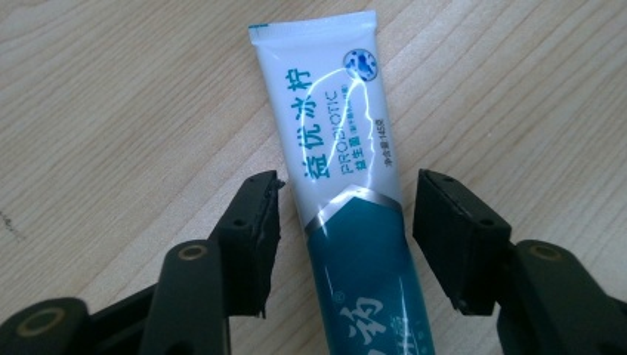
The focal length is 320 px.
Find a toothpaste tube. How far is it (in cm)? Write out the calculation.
Position in the image: (317, 53)
Endpoints: (295, 197), (396, 179)
Size in the image = √((396 - 295)² + (197 - 179)²) = 103 px
Physical size ≈ 3.3 cm
Distance from the camera = focal length × physical size / size in the image = 320 × 3.3 / 103 = 10.3 cm
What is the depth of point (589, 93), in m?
0.115
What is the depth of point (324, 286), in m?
0.098
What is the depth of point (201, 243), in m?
0.070
